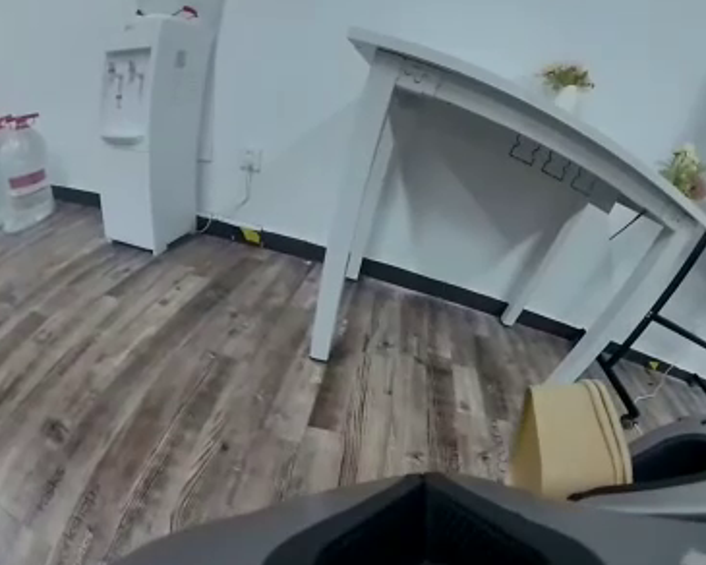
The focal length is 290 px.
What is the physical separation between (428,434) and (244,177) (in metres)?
1.20

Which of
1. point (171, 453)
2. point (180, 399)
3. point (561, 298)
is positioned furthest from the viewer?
point (561, 298)

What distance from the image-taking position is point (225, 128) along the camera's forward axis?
1.15 meters

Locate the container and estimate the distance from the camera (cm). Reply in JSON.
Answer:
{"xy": [577, 440], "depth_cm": 11.1}

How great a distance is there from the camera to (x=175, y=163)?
1.10 metres

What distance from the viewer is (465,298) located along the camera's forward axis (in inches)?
50.15

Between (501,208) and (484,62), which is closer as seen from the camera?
(484,62)

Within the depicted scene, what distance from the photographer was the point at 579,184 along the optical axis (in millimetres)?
647

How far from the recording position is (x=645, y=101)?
2.355 feet

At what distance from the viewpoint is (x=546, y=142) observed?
46.0cm

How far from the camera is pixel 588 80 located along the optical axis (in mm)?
669

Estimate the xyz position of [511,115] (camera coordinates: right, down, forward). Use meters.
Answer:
(0.268, -0.318, 0.454)

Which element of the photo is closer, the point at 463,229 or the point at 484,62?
the point at 484,62

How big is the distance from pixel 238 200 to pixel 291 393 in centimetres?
92.0

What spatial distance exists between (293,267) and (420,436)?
2.823 feet

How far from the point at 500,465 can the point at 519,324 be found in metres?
0.85

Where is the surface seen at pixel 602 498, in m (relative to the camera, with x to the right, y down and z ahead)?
(0.110, 0.097, 0.078)

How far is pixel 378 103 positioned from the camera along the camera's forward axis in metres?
0.50
